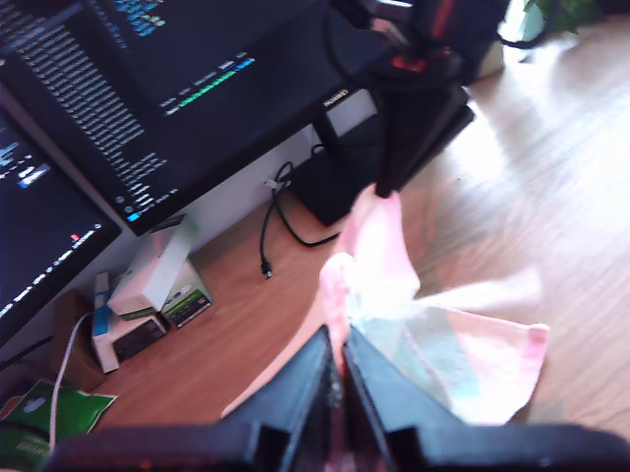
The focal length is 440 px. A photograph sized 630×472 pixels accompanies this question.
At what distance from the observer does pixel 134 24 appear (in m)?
0.419

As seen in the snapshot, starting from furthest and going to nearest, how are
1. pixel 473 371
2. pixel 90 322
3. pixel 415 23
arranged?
pixel 90 322
pixel 473 371
pixel 415 23

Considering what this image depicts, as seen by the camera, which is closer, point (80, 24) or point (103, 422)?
point (80, 24)

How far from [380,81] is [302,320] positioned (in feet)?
0.789

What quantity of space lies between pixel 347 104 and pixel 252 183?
186 mm

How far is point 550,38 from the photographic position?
642mm

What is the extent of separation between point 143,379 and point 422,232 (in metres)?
0.335

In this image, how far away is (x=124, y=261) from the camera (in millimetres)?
613

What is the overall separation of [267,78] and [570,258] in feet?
1.131

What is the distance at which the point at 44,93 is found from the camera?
1.344ft

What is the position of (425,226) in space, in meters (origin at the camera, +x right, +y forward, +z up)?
(0.107, 0.459, 0.015)

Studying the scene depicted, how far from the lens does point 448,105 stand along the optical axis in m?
0.274

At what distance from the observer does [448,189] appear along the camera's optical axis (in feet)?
1.599

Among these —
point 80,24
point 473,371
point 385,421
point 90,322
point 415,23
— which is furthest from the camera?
point 90,322

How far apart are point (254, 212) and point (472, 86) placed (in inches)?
14.35

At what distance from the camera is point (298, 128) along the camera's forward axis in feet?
1.713

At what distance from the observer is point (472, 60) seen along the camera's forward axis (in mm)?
280

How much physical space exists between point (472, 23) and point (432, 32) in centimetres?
2.4

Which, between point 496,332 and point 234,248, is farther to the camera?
point 234,248

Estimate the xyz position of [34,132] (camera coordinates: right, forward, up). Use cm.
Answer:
(-26.7, 41.7, 10.2)

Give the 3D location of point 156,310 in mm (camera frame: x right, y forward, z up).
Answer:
(-184, 496, -76)

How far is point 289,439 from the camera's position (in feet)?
0.244

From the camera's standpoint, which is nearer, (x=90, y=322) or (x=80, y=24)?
(x=80, y=24)
